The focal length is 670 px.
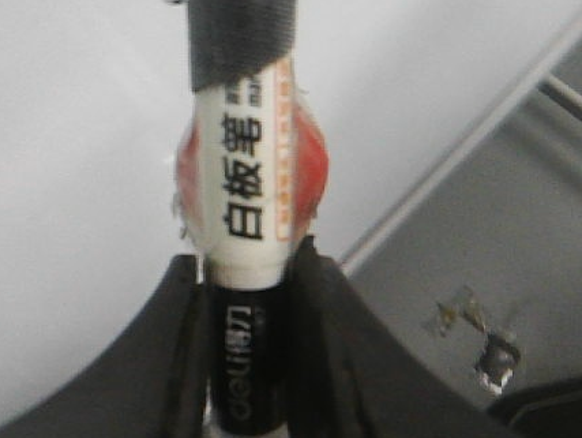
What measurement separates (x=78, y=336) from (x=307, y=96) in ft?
0.529

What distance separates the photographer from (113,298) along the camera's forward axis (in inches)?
12.52

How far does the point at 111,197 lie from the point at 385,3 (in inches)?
6.88

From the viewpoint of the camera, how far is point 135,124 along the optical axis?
28.7 centimetres

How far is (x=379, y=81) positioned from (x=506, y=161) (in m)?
0.896

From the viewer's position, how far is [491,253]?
3.754 ft

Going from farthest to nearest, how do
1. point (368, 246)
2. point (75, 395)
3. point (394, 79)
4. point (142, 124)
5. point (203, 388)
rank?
point (368, 246)
point (394, 79)
point (142, 124)
point (203, 388)
point (75, 395)

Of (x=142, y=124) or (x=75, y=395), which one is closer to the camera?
(x=75, y=395)

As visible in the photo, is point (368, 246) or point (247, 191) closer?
point (247, 191)

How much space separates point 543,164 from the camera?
1.199 metres

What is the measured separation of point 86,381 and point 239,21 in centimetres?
5.2

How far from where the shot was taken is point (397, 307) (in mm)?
1106

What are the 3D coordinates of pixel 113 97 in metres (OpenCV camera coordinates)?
(-0.075, -0.051, 0.275)

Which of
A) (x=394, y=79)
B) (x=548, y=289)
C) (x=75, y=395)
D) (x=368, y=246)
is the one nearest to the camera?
(x=75, y=395)

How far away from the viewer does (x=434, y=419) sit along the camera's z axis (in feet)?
0.247

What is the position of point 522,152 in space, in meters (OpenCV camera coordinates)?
(0.410, -0.120, 1.207)

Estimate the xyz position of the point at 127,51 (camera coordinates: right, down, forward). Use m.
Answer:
(-0.068, -0.070, 0.270)

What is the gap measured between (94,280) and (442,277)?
888mm

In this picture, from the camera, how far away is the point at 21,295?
0.941 ft

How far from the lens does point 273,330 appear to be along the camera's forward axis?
0.116 meters

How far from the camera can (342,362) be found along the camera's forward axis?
9.0 centimetres

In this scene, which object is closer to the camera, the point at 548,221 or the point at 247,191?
the point at 247,191

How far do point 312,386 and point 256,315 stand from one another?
0.061 ft
